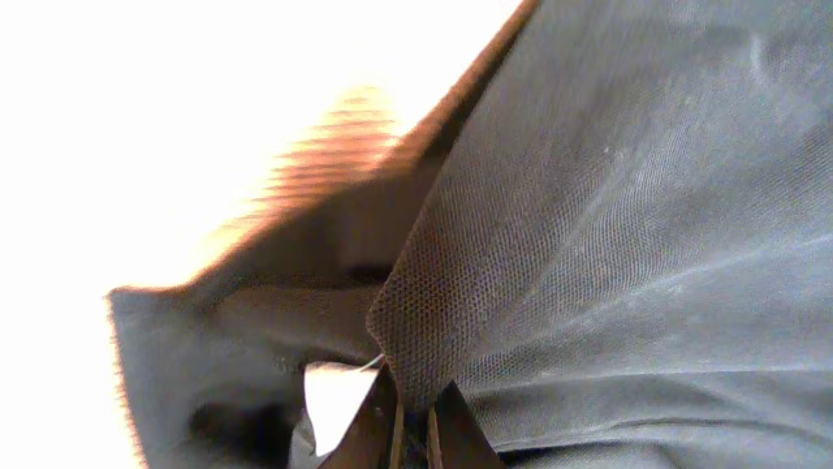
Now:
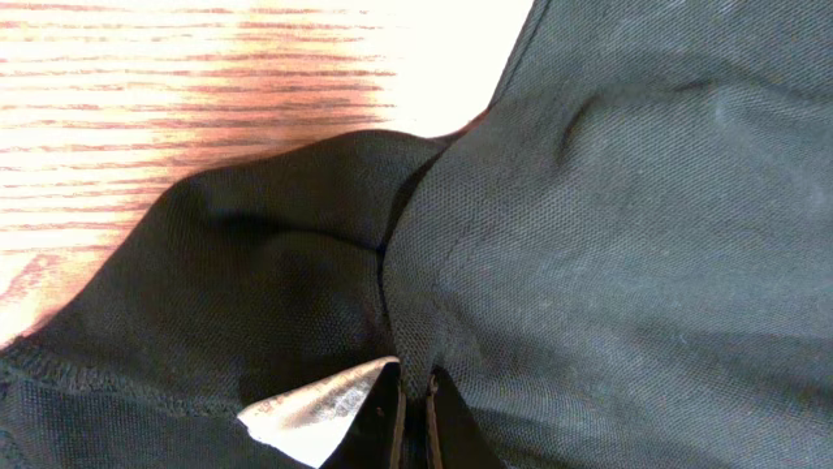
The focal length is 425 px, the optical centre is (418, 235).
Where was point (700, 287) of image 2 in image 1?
[631, 249]
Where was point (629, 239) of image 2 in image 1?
[565, 209]
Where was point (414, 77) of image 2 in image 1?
[397, 91]
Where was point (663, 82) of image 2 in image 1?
[592, 86]
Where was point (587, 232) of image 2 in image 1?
[530, 204]
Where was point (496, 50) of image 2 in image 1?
[459, 67]
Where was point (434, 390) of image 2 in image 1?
on the gripper
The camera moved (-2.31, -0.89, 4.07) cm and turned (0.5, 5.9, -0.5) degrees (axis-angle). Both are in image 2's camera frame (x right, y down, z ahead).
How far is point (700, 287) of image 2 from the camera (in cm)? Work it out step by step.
Match in image 1: (631, 249)
Lens distortion: small
With the camera's turn undone = (631, 249) rotated by (-0.5, -5.9, 0.5) degrees = (579, 254)
Shift in x = 579 − 700 = -121 px
Pixels from centre = 579 − 418 = 161 px
Depth = (focal length × move right − pixels from centre × move ahead) / shift = (425 × (-2.31) − 161 × 4.07) / (-121) = (-981.75 − 655.27) / (-121) = -1637.02 / (-121) = 13.5 cm
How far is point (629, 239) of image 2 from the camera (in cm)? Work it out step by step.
Match in image 1: (565, 209)
Lens distortion: small
With the camera's turn undone = (565, 209) rotated by (-0.5, -5.9, 0.5) degrees = (518, 214)
Shift in x = 518 − 629 = -111 px
Pixels from centre = 518 − 418 = 100 px
Depth = (focal length × move right − pixels from centre × move ahead) / shift = (425 × (-2.31) − 100 × 4.07) / (-111) = (-981.75 − 407) / (-111) = -1388.75 / (-111) = 12.5 cm
